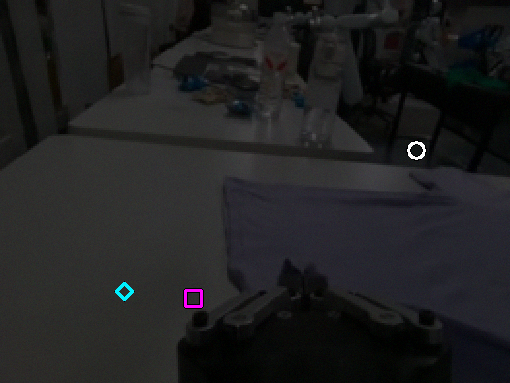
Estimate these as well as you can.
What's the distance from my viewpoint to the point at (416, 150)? 325.4 centimeters.
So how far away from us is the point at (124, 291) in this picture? 30.2 centimeters.
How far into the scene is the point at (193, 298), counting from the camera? 30.3 centimeters.
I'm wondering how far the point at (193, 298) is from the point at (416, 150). 341.1 centimeters.
